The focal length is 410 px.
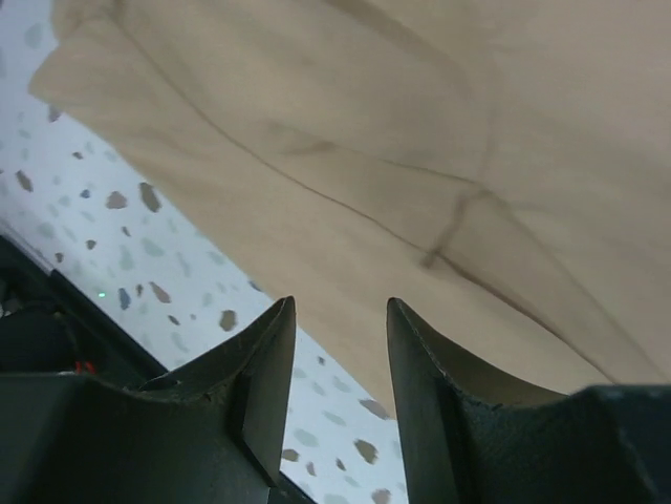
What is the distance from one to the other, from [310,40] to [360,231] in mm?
96

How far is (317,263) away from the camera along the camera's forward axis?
0.237 metres

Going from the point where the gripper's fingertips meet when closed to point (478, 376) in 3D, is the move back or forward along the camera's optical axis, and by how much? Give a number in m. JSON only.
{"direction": "back", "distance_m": 0.071}

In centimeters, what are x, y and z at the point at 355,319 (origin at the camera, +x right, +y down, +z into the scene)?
(0.7, 3.5, 23.9)

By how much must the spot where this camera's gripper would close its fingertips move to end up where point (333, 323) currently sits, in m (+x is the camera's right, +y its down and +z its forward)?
(-0.005, 0.021, 0.098)

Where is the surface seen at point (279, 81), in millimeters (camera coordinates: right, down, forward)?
(-33, -90, 208)

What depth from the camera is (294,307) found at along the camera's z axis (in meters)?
0.143

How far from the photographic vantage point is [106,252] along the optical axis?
31.4 cm

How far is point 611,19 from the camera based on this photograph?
0.148 m

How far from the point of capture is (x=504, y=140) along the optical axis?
17.6cm

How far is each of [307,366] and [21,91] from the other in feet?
0.922

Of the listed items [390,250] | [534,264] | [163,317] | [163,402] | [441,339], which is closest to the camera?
[163,402]

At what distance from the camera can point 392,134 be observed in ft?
0.637

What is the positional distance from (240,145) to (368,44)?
0.089 meters

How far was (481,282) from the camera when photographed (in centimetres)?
20.2

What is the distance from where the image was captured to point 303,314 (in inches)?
10.02

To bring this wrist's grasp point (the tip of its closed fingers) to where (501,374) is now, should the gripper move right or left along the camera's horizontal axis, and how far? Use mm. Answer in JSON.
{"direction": "right", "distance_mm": 33}

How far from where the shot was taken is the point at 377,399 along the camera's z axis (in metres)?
0.253

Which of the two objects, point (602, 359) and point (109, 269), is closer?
point (602, 359)

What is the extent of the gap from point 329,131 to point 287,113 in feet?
0.083

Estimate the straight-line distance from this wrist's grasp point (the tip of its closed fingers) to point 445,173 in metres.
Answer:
0.085

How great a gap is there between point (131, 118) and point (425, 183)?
0.189 metres

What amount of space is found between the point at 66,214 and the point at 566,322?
35.1 centimetres

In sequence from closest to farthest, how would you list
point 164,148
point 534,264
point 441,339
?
1. point 441,339
2. point 534,264
3. point 164,148

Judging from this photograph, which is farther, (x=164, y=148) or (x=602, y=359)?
(x=164, y=148)

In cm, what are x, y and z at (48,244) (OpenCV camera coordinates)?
(-24.8, -1.2, 34.2)

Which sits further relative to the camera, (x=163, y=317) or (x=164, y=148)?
(x=163, y=317)
